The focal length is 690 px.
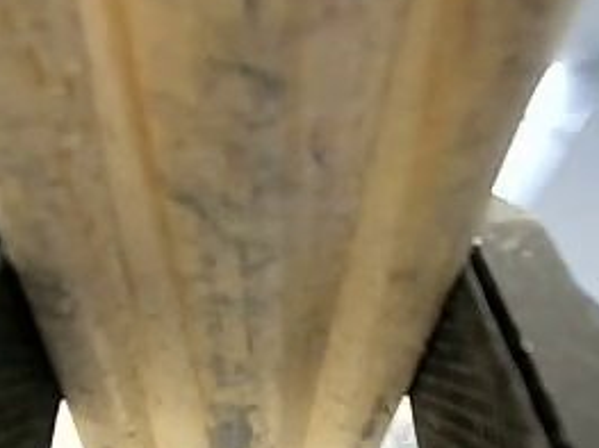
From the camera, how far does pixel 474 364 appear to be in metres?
0.067

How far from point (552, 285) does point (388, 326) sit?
0.016m

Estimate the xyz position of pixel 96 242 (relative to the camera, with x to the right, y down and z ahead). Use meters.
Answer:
(-0.018, 0.002, 0.060)

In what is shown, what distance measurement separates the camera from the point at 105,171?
55 mm

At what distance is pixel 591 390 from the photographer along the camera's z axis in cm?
5.9

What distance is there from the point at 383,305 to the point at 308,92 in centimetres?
2.5

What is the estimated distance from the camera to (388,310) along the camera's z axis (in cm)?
6.8

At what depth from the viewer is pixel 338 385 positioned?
3.03 inches

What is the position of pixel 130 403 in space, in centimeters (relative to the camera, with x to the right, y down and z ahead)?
(-1.9, 2.0, 8.0)

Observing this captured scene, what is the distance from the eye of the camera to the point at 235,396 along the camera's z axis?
2.99 inches

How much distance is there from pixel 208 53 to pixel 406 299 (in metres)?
0.031

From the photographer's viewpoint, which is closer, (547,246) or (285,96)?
(285,96)

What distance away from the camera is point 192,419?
0.262 feet

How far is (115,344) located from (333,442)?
0.030 m

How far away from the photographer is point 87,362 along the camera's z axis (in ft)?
0.244

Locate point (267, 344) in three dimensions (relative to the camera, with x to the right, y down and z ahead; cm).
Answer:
(-0.3, 1.2, 6.9)

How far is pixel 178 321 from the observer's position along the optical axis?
0.067m

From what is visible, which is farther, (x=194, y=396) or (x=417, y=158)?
(x=194, y=396)
